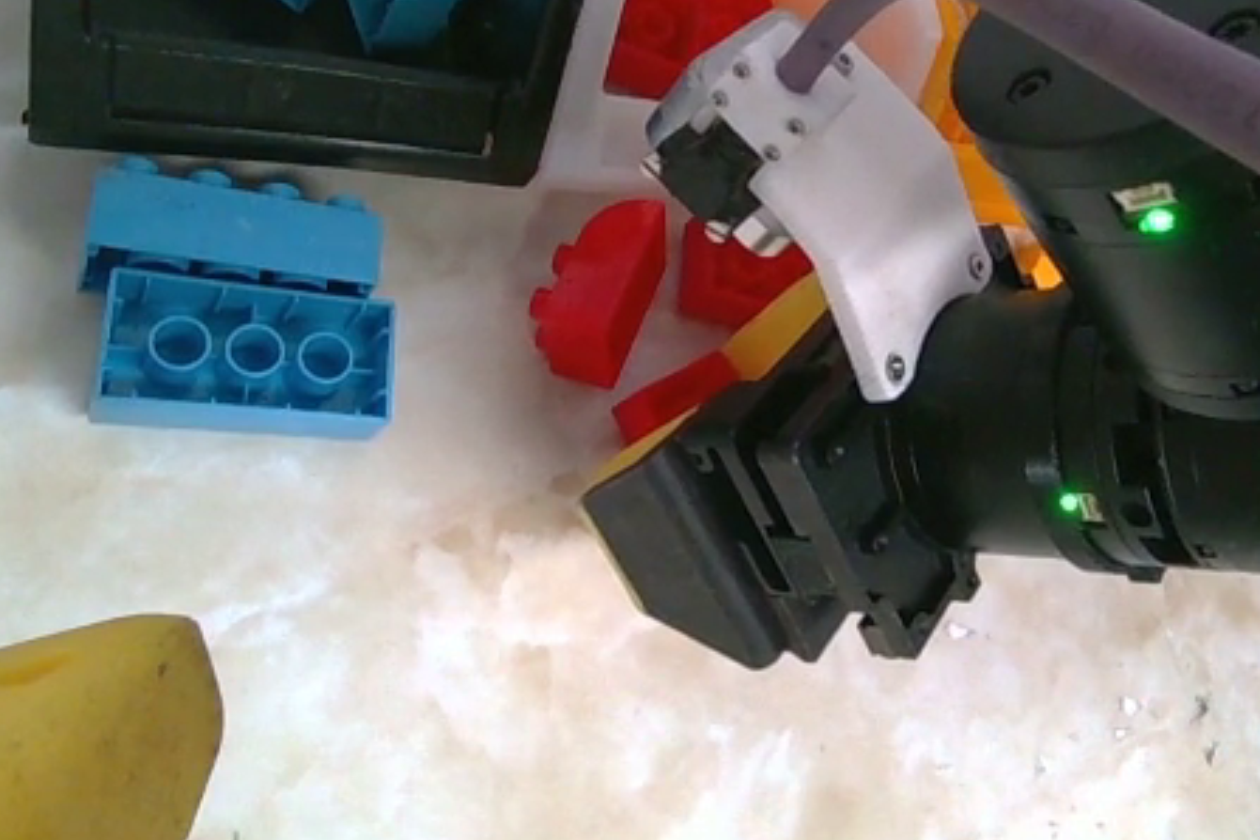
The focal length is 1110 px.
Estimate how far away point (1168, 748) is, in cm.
40.0
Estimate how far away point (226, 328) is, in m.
0.263
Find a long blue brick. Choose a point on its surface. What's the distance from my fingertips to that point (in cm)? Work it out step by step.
Where the fingertips would meet: pixel (768, 681), depth: about 9.4 cm
Long blue brick: pixel (198, 353), depth: about 25.6 cm
Ahead = object depth - fingertip depth = 25.6 - 9.4 = 16.2 cm
Right of the fingertips: about -13.1 cm
Down from the fingertips: about -1.6 cm
Total distance = sqrt(ahead^2 + right^2 + down^2) = sqrt(16.2^2 + (-13.1)^2 + (-1.6)^2) = 20.9 cm
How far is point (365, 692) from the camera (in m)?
0.265
